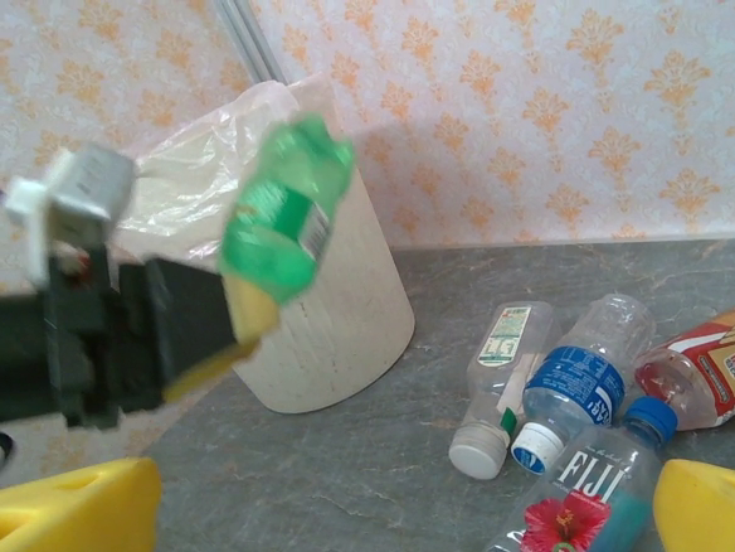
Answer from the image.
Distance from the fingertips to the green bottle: 19.9 cm.
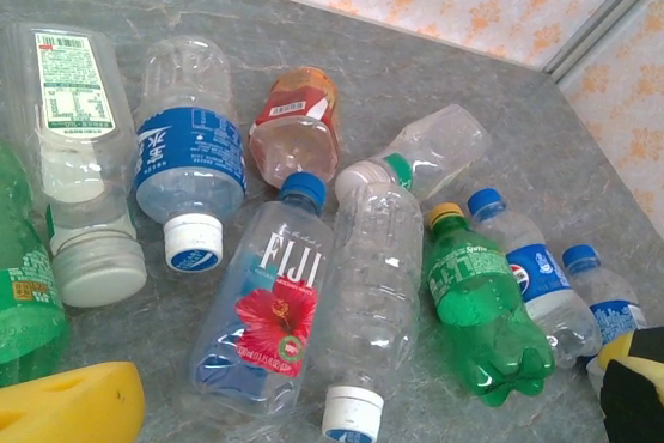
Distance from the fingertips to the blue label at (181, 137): 21.2 cm.
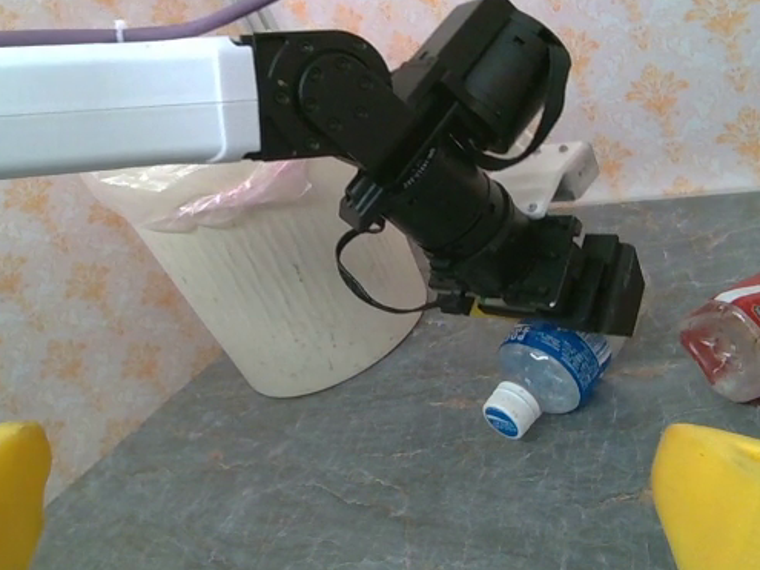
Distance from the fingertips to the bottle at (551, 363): 31.6 cm.
